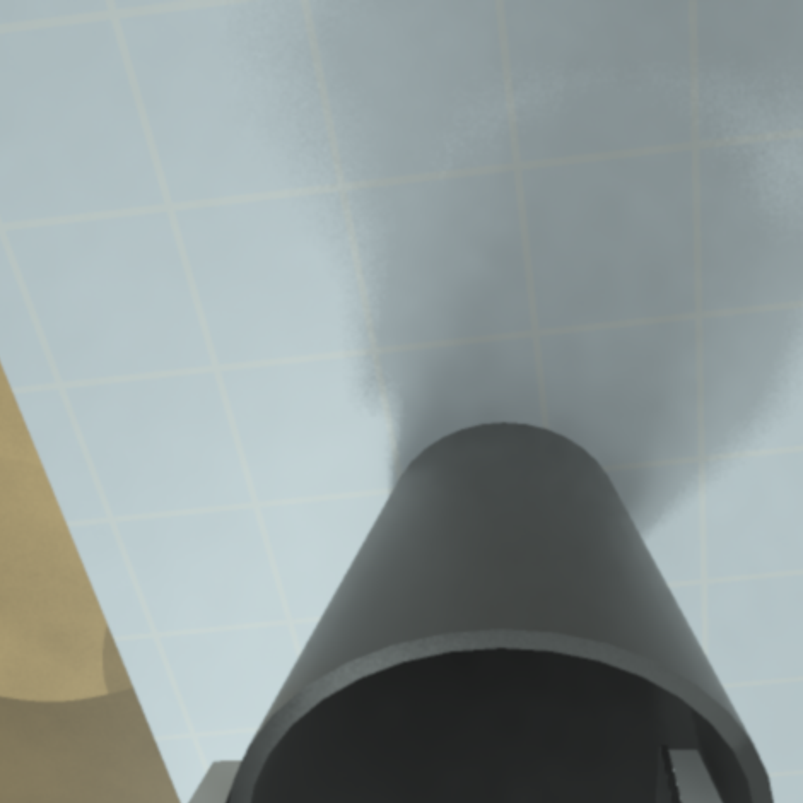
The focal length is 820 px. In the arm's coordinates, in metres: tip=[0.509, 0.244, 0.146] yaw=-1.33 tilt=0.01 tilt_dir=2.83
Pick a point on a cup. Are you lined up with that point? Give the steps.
Cup: at (498, 716)
Where the gripper would land: (473, 544)
Offset right in the picture ~ 0.005 m
Offset up in the picture ~ -0.027 m
Picture right, in the arm's axes = (cos(yaw), sin(yaw)) = (cos(-1.33), sin(-1.33)) = (0.238, -0.971)
Picture up, in the arm's axes = (-sin(yaw), cos(yaw)) = (0.971, 0.238)
Move = offset right * picture right + offset up * picture up = 0.005 * (0.238, -0.971) + (-0.027) * (0.971, 0.238) = (-0.025, -0.011) m
New position = tip + move = (0.509, 0.244) + (-0.025, -0.011) = (0.484, 0.233) m
Distance to move = sqrt((-0.025)**2 + (-0.011)**2) = 0.027 m
Lined up (within 0.02 m)? 0.027 >= 0.02, so no
